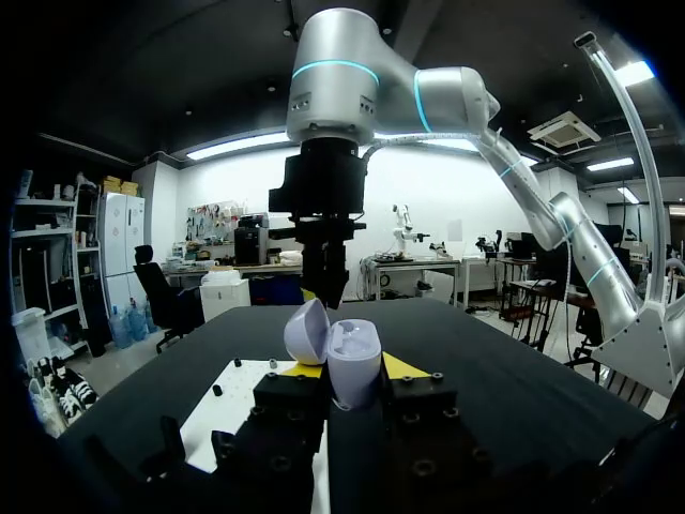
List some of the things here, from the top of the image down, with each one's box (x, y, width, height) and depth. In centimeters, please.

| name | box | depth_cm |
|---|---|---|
| white storage bin | [200, 279, 50, 43] | 188.5 |
| white board | [181, 360, 149, 154] | 18.3 |

